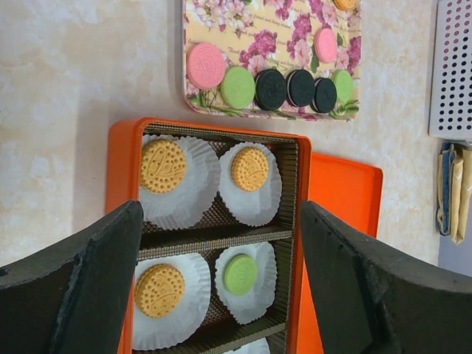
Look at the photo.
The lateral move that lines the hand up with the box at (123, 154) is 7 cm to the left.
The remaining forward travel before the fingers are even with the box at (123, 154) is 10 cm.
